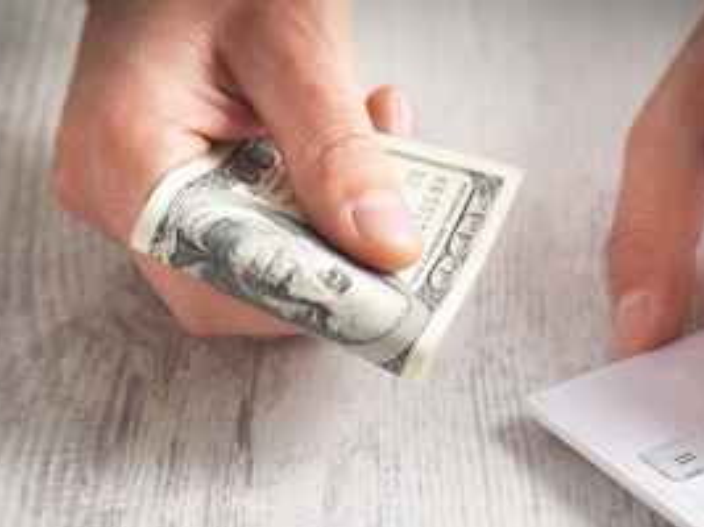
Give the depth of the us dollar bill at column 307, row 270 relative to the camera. 0.429 metres from the camera.
